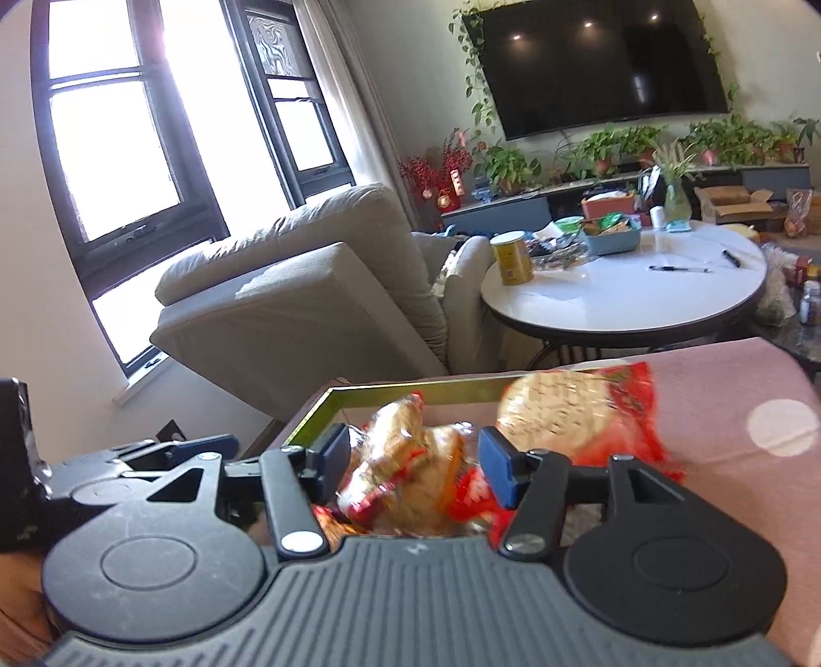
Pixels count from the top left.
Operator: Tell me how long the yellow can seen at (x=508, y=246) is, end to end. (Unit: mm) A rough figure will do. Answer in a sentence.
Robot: The physical length of the yellow can seen at (x=508, y=246) comes to roughly 126 mm.
